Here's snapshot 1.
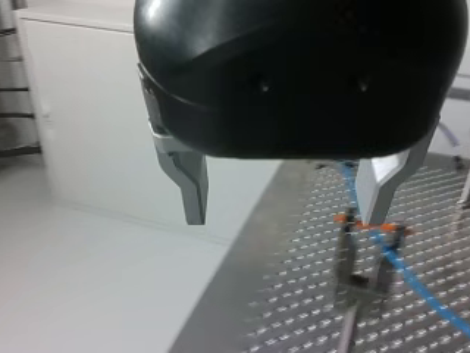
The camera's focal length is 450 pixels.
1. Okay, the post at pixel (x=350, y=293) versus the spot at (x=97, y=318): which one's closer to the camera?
The post at pixel (x=350, y=293)
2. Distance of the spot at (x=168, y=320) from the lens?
~1.30 meters
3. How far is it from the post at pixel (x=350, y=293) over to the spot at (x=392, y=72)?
~0.20 meters
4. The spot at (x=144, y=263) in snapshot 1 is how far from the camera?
~1.51 meters
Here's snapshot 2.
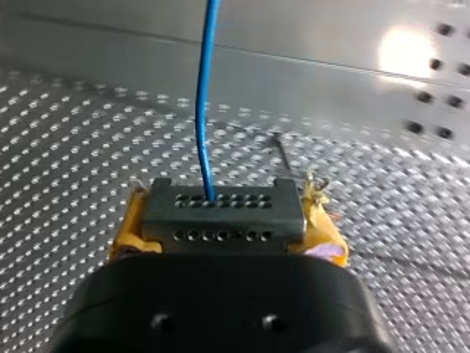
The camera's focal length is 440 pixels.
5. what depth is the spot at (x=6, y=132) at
~0.43 meters
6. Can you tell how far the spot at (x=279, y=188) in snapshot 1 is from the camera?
~0.60 meters
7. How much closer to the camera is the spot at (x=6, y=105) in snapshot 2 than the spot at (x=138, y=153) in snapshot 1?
1.11 meters
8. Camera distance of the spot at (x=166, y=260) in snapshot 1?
~1.53 meters
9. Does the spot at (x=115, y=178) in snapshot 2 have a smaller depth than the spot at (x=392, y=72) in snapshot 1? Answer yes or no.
No
